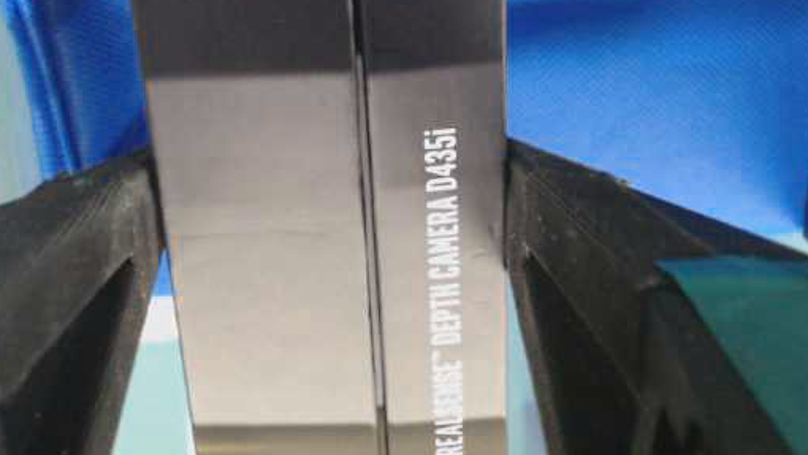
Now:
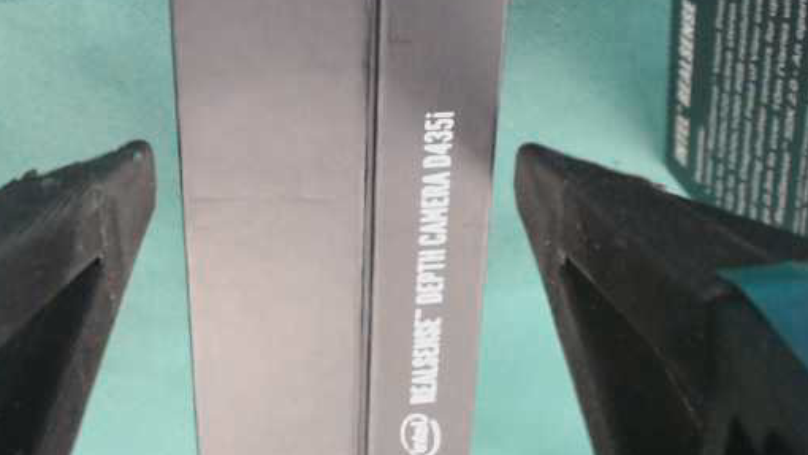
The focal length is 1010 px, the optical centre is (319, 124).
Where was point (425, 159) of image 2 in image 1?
moved
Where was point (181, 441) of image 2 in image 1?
out of view
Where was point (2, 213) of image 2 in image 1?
on the gripper
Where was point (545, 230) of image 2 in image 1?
on the gripper
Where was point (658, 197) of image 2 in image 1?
on the gripper
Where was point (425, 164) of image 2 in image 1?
moved
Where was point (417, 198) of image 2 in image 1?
moved
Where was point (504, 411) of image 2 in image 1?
out of view
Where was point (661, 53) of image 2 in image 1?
out of view
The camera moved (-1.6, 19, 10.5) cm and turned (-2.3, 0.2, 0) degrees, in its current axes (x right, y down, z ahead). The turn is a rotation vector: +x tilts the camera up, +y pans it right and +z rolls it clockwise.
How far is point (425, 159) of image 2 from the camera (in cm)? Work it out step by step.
Match in image 1: it moved, so can't triangulate
Estimated depth ≈ 16.6 cm
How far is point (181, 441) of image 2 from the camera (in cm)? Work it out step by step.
Match in image 1: out of view, so can't triangulate
Estimated depth ≈ 30.4 cm
